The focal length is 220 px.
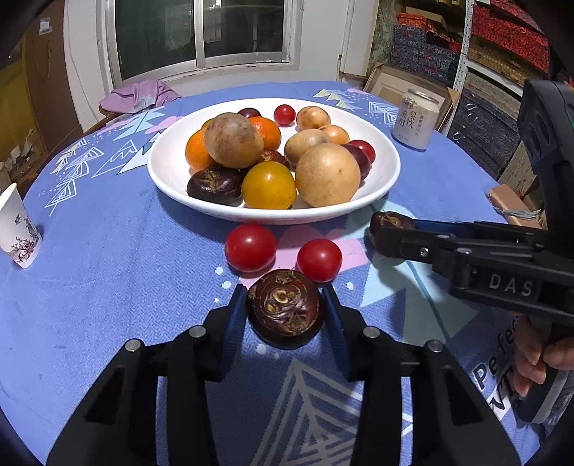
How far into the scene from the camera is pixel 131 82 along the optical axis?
0.835 m

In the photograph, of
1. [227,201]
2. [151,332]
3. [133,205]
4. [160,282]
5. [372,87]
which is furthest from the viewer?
[372,87]

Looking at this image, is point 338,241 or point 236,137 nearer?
point 236,137

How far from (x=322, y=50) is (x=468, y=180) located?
1.319m

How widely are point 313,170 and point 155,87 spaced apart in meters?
0.999

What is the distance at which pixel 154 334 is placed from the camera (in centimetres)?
10.8

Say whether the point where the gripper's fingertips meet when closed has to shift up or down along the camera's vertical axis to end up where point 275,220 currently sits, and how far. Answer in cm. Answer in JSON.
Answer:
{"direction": "up", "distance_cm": 4.4}

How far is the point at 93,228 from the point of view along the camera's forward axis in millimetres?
158

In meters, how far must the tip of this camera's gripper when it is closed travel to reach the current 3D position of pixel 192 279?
0.060

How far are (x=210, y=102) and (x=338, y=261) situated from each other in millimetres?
407

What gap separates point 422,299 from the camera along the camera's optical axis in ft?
0.420

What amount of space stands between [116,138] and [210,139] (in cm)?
32.1

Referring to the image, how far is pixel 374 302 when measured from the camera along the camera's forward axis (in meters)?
0.129

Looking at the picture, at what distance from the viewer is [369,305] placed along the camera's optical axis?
0.127 metres

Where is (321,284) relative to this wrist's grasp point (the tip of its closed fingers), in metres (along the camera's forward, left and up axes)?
(0.002, -0.024, 0.005)

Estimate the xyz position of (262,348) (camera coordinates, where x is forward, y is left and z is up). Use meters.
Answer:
(0.109, 0.011, -0.062)

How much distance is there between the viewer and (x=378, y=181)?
178 millimetres

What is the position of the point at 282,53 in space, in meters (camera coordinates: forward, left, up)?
(1.046, 0.006, 1.160)

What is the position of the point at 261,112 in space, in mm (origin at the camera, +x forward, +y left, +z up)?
(278, 31, 175)

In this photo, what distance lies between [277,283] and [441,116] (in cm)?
121.0

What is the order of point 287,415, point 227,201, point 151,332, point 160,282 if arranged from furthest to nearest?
point 227,201
point 160,282
point 151,332
point 287,415

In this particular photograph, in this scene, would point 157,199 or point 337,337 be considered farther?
point 157,199

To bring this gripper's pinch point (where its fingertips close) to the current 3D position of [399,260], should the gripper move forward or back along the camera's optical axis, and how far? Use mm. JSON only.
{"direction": "forward", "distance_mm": 19}

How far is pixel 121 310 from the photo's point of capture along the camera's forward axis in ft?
0.371

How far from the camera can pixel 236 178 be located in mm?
152

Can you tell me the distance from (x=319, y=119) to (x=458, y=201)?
20.0cm
